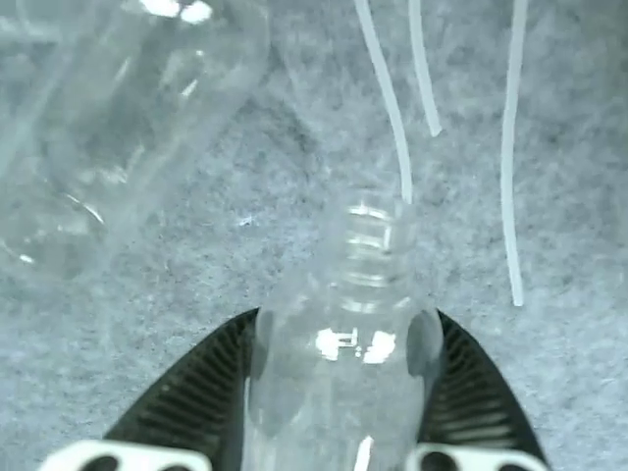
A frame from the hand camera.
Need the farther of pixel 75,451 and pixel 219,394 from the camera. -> pixel 219,394
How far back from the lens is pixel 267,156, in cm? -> 14.7
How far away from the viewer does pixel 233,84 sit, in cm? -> 13.6
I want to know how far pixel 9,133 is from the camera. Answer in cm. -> 14.5
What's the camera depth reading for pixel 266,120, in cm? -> 14.1
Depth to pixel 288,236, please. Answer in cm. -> 16.0
